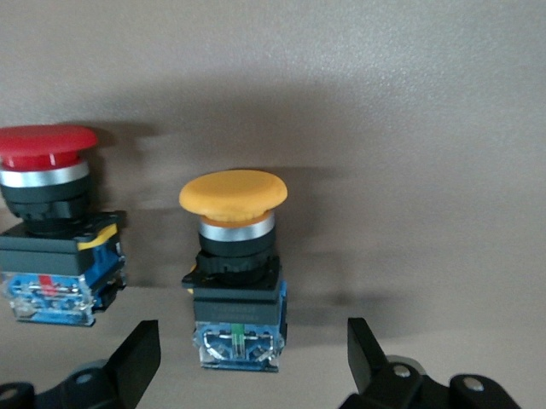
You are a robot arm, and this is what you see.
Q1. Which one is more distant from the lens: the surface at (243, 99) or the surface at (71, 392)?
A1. It's the surface at (243, 99).

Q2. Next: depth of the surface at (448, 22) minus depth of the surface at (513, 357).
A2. -1.7 inches, approximately.

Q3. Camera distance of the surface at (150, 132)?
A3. About 5.4 inches from the camera.

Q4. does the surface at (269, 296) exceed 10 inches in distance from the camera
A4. Nope

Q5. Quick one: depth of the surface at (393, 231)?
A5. Roughly 5.7 inches.

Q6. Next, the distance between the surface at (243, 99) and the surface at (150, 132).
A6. roughly 1.6 inches

